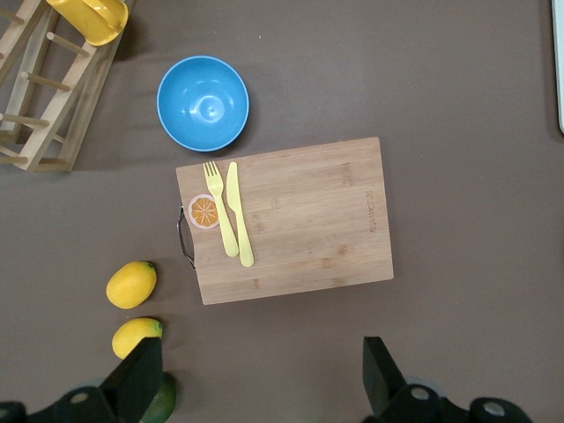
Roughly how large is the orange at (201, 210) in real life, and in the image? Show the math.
Real size ≈ 5.4 cm
Edge pixels: (198, 195), (206, 228)
Apparent size = √((206 − 198)² + (228 − 195)²) = 34 px
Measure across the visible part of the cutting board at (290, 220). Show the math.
Real size ≈ 32.0 cm
Edge pixels: (192, 235), (386, 207)
Apparent size = √((386 − 192)² + (235 − 207)²) = 196 px
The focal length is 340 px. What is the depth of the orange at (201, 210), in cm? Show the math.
Distance from the camera = focal length × real size / apparent size = 340 × 5.4 / 34 = 54.0 cm
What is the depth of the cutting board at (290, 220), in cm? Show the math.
Distance from the camera = focal length × real size / apparent size = 340 × 32.0 / 196 = 55.5 cm
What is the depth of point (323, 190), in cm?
54.9
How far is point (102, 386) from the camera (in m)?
0.115
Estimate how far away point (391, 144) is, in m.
0.550
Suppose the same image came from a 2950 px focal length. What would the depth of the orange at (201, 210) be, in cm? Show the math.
Distance from the camera = focal length × real size / apparent size = 2950 × 5.4 / 34 = 468.5 cm
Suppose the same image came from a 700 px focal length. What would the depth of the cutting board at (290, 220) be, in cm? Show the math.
Distance from the camera = focal length × real size / apparent size = 700 × 32.0 / 196 = 114.3 cm
